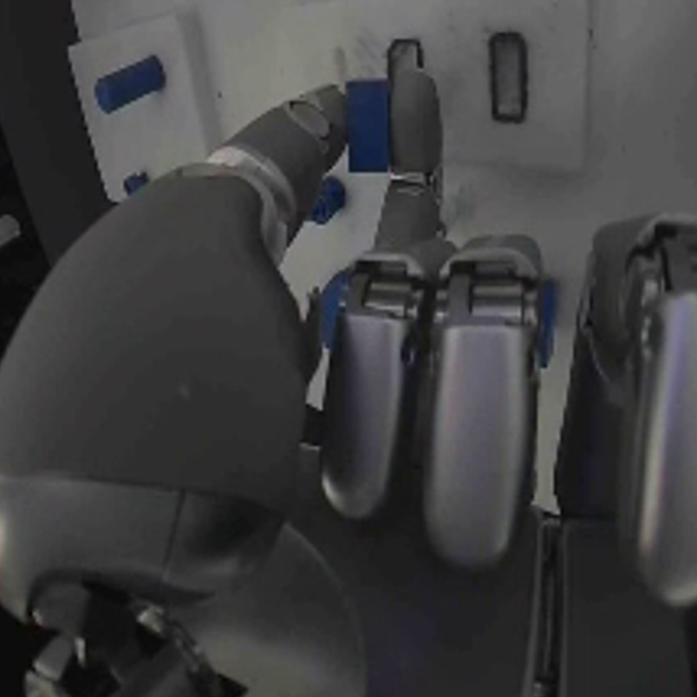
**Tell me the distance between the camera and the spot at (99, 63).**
24.0 centimeters

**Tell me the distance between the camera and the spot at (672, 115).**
10.9 centimeters

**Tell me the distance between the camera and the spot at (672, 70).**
10.2 centimeters

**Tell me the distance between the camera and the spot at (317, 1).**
14.5 centimeters

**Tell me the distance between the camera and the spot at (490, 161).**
14.3 centimeters

